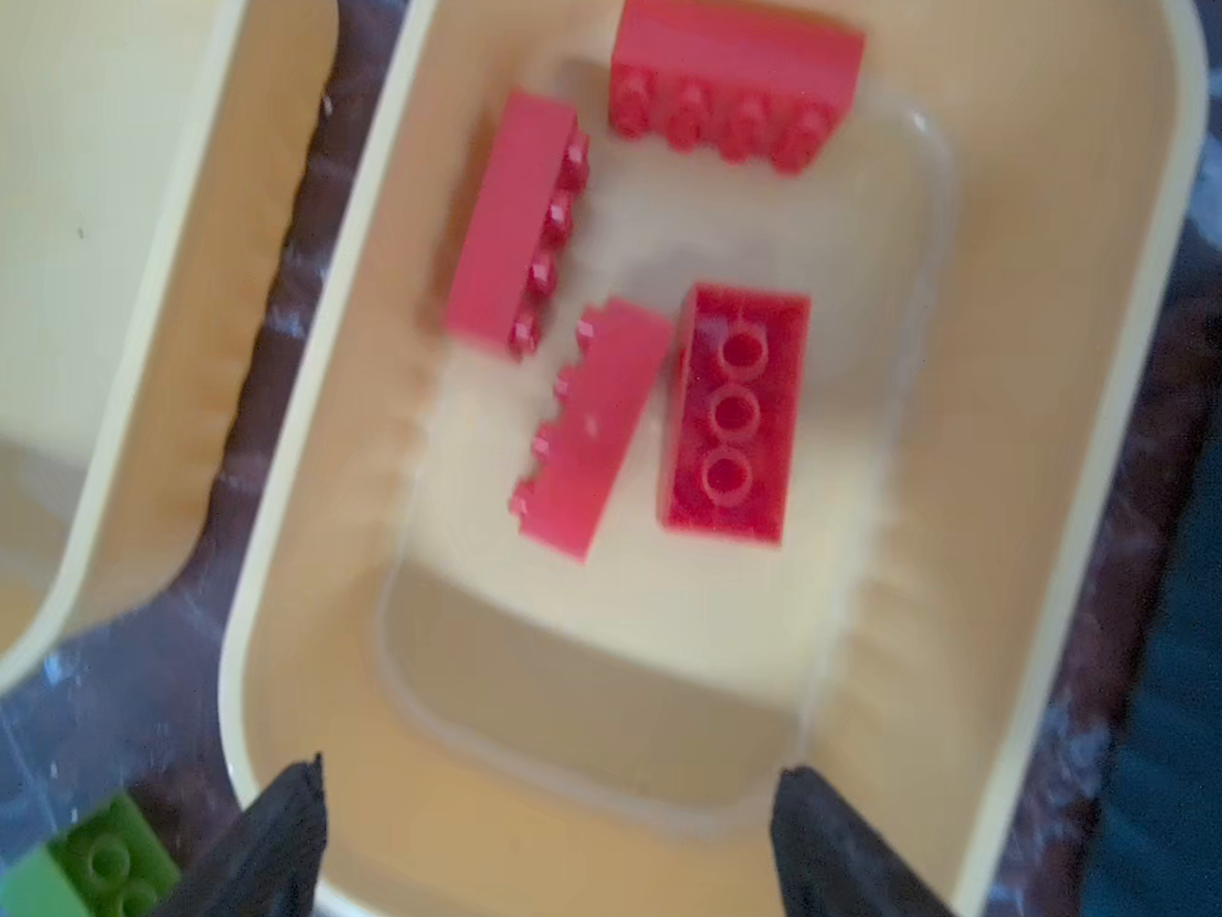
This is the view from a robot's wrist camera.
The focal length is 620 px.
Could you estimate how far the red lego located at (736, 77) is from the camera in cm?
Answer:
As far as I can tell, the red lego located at (736, 77) is 16.1 centimeters from the camera.
What's the biggest dimension of the red lego located at (736, 77) in cm?
Answer:
The real-world length of the red lego located at (736, 77) comes to approximately 6.2 centimeters.
